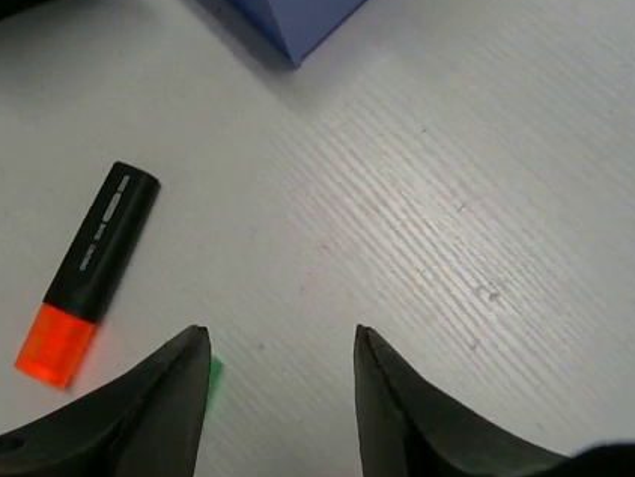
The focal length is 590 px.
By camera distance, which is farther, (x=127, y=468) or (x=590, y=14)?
(x=590, y=14)

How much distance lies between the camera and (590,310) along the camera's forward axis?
24.2 centimetres

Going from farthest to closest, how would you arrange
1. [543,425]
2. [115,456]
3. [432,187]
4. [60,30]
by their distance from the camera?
[60,30]
[432,187]
[543,425]
[115,456]

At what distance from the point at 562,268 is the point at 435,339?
0.06m

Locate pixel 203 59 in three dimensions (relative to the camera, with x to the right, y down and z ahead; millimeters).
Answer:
(-55, -87, 290)

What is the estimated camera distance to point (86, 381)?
0.26m

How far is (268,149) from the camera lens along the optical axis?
10.86 inches

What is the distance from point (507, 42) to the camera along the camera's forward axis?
10.66 inches

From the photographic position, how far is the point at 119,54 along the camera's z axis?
297 mm

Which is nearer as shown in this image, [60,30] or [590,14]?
[590,14]

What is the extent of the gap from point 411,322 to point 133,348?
0.414ft

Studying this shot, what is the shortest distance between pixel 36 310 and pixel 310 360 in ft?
0.44

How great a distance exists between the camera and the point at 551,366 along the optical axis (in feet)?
0.79

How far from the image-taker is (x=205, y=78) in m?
0.29

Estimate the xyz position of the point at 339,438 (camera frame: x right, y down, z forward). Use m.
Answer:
(0.009, 0.085, 0.245)

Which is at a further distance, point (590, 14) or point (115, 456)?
point (590, 14)

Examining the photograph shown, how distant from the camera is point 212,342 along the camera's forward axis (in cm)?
26.1

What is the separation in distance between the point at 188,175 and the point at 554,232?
165mm

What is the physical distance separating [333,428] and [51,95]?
0.21 metres

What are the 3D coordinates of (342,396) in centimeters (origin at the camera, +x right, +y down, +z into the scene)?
(1.1, 6.7, 24.8)

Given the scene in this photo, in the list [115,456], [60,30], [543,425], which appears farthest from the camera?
[60,30]

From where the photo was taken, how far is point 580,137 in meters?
0.26

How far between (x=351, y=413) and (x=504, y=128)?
0.14m
